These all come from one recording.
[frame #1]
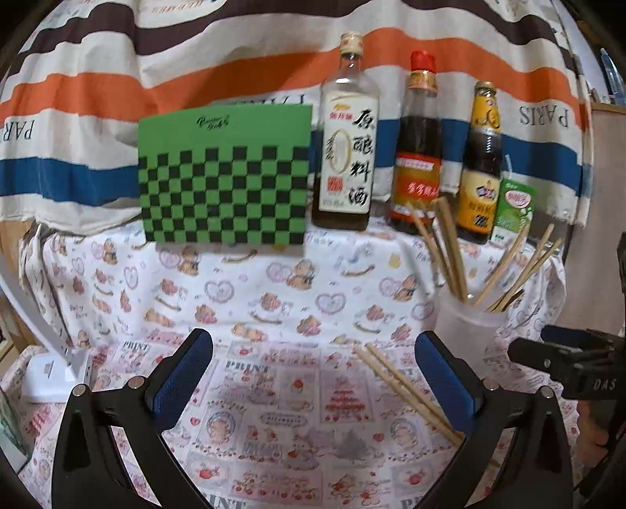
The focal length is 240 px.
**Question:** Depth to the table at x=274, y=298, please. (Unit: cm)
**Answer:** The image puts the table at x=274, y=298 at a depth of 27.7 cm.

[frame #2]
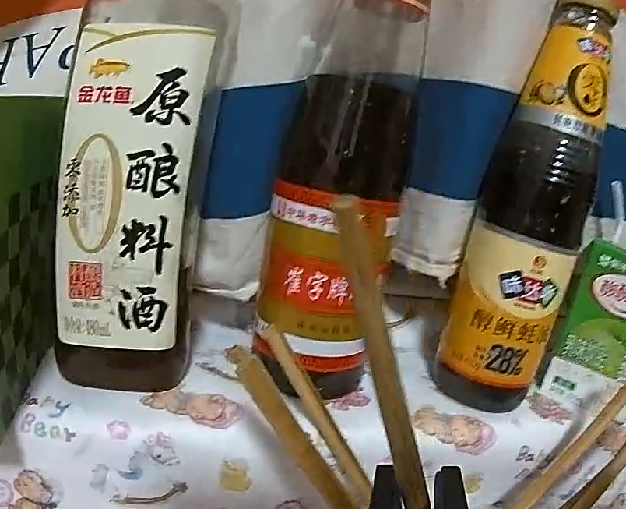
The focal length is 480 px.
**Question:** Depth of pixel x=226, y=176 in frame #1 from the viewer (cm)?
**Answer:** The distance between the lens and pixel x=226, y=176 in frame #1 is 19.5 cm.

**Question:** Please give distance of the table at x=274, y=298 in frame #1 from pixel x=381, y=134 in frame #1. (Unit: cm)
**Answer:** Measured point to point, the table at x=274, y=298 in frame #1 and pixel x=381, y=134 in frame #1 are 24.2 cm apart.

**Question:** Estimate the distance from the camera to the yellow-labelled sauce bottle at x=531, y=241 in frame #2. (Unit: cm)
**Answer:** Along the camera's viewing axis, the yellow-labelled sauce bottle at x=531, y=241 in frame #2 is 21.8 cm out.

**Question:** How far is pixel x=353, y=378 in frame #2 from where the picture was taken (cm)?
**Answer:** Pixel x=353, y=378 in frame #2 sits 23.7 cm from the camera.

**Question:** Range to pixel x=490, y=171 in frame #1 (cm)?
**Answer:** Measured from the camera, pixel x=490, y=171 in frame #1 is 24.0 cm away.

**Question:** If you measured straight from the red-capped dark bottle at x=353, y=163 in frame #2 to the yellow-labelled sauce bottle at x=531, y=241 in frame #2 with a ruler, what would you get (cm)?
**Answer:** Between the red-capped dark bottle at x=353, y=163 in frame #2 and the yellow-labelled sauce bottle at x=531, y=241 in frame #2, the distance is 9.6 cm.

